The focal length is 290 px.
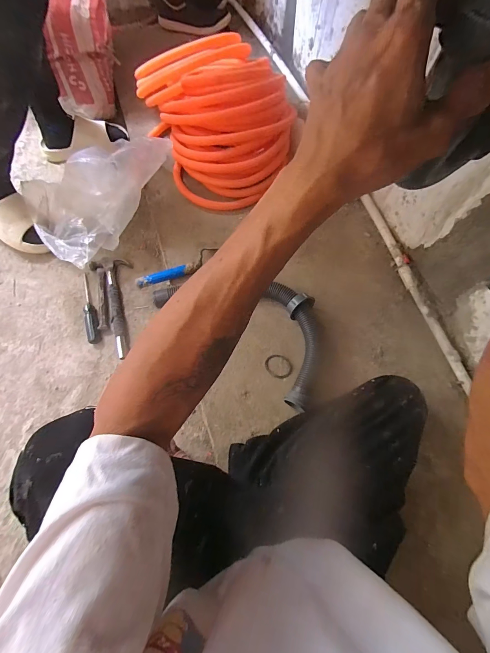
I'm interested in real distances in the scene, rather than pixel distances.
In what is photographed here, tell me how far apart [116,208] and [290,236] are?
0.734m

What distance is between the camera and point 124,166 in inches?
30.76

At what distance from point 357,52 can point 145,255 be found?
0.751 m

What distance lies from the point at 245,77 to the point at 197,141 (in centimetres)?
19.5

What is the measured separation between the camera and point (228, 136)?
0.821 meters

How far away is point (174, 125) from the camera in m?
0.806

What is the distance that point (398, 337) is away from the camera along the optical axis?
69.1cm

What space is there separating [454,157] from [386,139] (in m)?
0.161

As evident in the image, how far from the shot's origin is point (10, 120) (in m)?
0.747

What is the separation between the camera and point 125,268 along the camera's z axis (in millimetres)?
812

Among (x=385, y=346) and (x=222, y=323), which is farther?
(x=385, y=346)

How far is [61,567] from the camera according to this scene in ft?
0.507

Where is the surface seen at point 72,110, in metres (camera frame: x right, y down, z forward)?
(-0.555, -0.693, 0.934)

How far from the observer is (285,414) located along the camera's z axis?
622mm

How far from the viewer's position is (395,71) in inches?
6.15

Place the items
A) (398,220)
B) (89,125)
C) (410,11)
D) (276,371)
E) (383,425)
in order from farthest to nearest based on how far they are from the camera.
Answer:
1. (89,125)
2. (398,220)
3. (276,371)
4. (383,425)
5. (410,11)

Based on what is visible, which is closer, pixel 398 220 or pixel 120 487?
pixel 120 487

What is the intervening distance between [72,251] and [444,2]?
0.785 meters

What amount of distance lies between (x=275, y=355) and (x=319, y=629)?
47.8cm

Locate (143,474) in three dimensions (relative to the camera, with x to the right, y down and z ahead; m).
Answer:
(-0.068, 0.099, 0.195)

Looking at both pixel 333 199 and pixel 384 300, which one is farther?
pixel 384 300

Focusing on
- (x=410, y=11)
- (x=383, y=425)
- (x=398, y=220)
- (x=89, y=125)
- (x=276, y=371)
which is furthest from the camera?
(x=89, y=125)

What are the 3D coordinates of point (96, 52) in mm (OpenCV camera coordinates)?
(-473, -875, 928)
